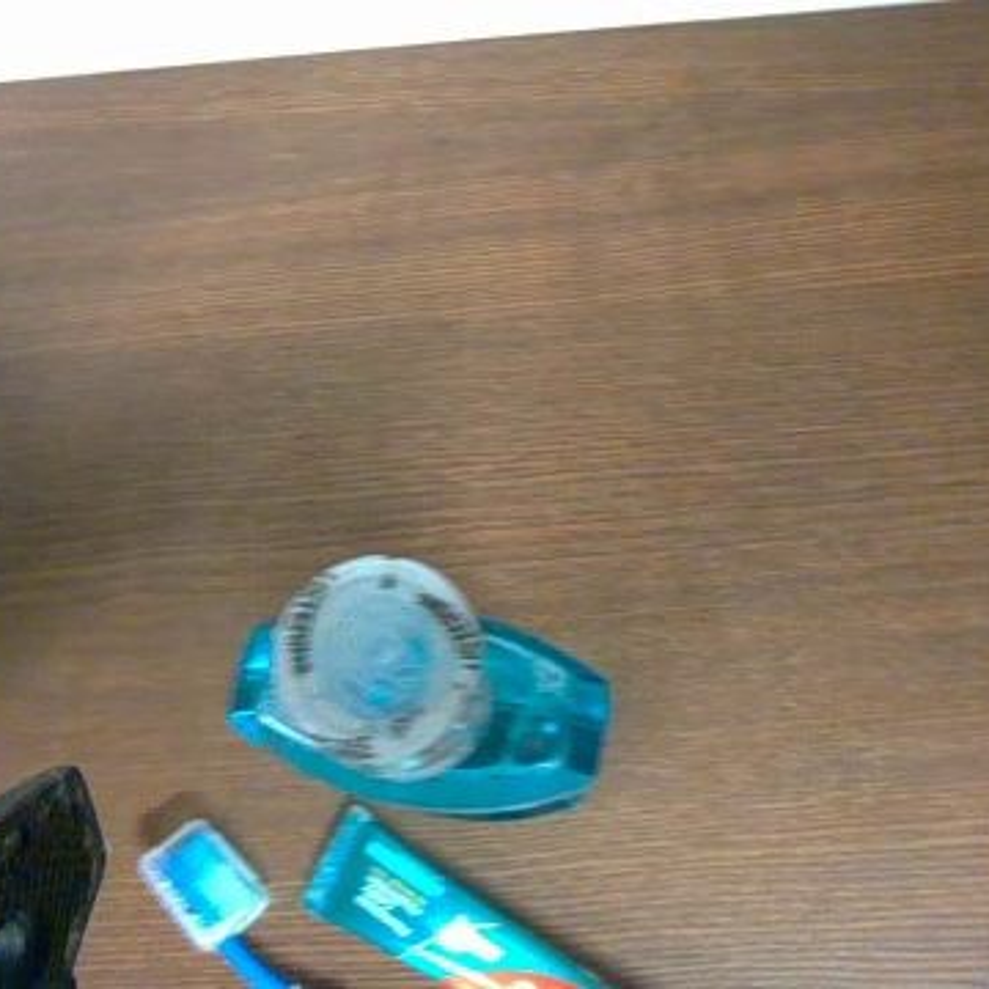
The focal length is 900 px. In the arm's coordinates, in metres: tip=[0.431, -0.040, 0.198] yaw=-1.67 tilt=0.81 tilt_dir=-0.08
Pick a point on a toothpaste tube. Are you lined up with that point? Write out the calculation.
Toothpaste tube: at (383, 894)
Spot straight below the gripper: (537, 842)
Gap right in the picture ≈ -0.048 m
Gap up in the picture ≈ -0.016 m
Picture right, in the arm's axes = (cos(yaw), sin(yaw)) = (cos(-1.67), sin(-1.67)) = (-0.099, -0.995)
Picture up, in the arm's axes = (-sin(yaw), cos(yaw)) = (0.995, -0.099)
Move = gap right × picture right + gap up × picture up = -0.048 × (-0.099, -0.995) + (-0.016) × (0.995, -0.099) = (-0.011, 0.049) m
Goal = tip + move = (0.431, -0.040) + (-0.011, 0.049) = (0.420, 0.009) m
Distance to move = √((-0.011)² + 0.049²) = 0.050 m
Lined up (within 0.02 m)? 0.050 ≥ 0.02, so no
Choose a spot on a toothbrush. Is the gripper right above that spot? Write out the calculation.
Toothbrush: at (212, 894)
Spot straight below the gripper: (537, 842)
Gap right in the picture ≈ -0.101 m
Gap up in the picture ≈ -0.017 m
Picture right, in the arm's axes = (cos(yaw), sin(yaw)) = (cos(-1.67), sin(-1.67)) = (-0.099, -0.995)
Picture up, in the arm's axes = (-sin(yaw), cos(yaw)) = (0.995, -0.099)
Move = gap right × picture right + gap up × picture up = -0.101 × (-0.099, -0.995) + (-0.017) × (0.995, -0.099) = (-0.007, 0.102) m
Goal = tip + move = (0.431, -0.040) + (-0.007, 0.102) = (0.424, 0.062) m
Distance to move = √((-0.007)² + 0.102²) = 0.102 m
Lined up (within 0.02 m)? 0.102 ≥ 0.02, so no
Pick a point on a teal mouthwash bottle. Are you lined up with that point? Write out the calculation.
Teal mouthwash bottle: at (413, 701)
Spot straight below the gripper: (537, 842)
Gap right in the picture ≈ -0.018 m
Gap up in the picture ≈ 0.016 m
Picture right, in the arm's axes = (cos(yaw), sin(yaw)) = (cos(-1.67), sin(-1.67)) = (-0.099, -0.995)
Picture up, in the arm's axes = (-sin(yaw), cos(yaw)) = (0.995, -0.099)
Move = gap right × picture right + gap up × picture up = -0.018 × (-0.099, -0.995) + 0.016 × (0.995, -0.099) = (0.018, 0.016) m
Goal = tip + move = (0.431, -0.040) + (0.018, 0.016) = (0.449, -0.024) m
Distance to move = √(0.018² + 0.016²) = 0.024 m
Lined up (within 0.02 m)? 0.024 ≥ 0.02, so no
